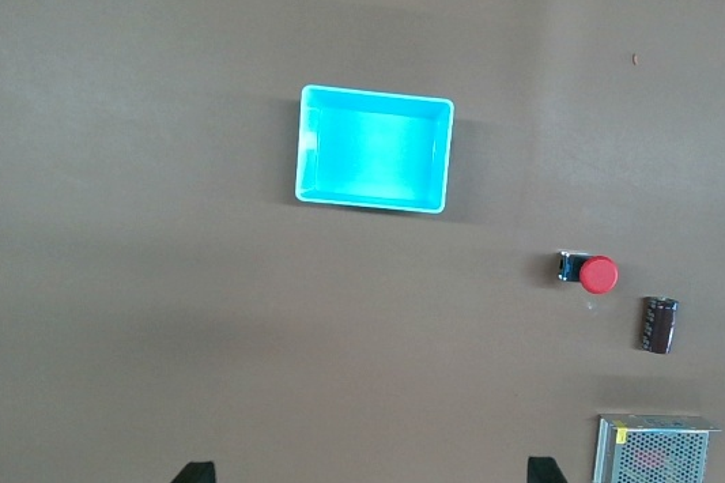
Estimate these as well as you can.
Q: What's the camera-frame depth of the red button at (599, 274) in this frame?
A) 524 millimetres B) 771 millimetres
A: A) 524 millimetres
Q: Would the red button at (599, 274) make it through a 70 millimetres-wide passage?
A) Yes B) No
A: A) Yes
